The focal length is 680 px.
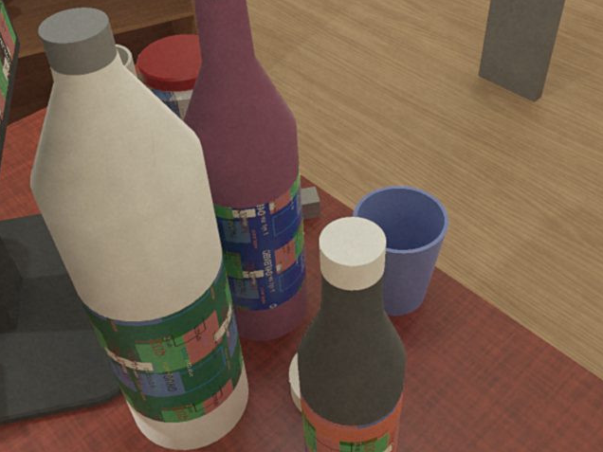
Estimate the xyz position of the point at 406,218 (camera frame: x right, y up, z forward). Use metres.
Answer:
(0.085, 0.006, 0.553)

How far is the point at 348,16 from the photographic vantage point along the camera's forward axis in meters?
2.194

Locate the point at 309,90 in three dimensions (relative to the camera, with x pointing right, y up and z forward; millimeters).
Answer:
(23, 383, 1916)

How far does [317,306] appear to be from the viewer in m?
0.570

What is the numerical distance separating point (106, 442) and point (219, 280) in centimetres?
18.1

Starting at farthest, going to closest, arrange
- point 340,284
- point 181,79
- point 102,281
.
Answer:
point 181,79, point 102,281, point 340,284

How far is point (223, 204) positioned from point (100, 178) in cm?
13.5

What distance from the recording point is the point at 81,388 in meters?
0.514

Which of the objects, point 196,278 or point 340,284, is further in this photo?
point 196,278

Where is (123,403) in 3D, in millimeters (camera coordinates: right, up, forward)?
(-135, -135, 515)

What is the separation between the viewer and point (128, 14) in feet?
5.389

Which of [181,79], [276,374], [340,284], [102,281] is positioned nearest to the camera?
[340,284]

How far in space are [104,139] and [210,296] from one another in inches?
4.88

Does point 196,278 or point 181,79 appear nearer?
point 196,278

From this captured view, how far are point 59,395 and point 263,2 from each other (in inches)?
78.11

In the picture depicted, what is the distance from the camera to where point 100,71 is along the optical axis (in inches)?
11.72

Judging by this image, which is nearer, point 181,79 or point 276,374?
point 276,374

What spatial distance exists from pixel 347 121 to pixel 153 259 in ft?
4.940

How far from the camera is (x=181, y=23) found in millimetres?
1842

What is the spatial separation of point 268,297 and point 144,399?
12.0 cm

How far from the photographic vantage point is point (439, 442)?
48.2cm

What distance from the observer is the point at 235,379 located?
1.544 feet

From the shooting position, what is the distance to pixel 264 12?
2.237m
